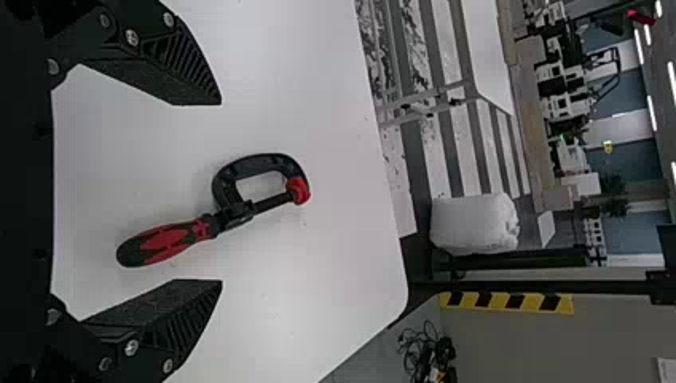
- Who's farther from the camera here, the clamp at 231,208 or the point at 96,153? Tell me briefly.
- That's the clamp at 231,208.
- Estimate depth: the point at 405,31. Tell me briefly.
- Its depth is about 8.6 ft.
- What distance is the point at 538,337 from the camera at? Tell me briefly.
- It's about 6.7 ft away.
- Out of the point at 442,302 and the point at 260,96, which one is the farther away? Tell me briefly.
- The point at 442,302 is deeper.
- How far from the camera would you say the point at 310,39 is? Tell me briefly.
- It's roughly 1.6 ft from the lens.
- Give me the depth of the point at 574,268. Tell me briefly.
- About 7.2 ft.
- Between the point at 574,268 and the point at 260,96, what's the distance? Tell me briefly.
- I get 8.1 ft.
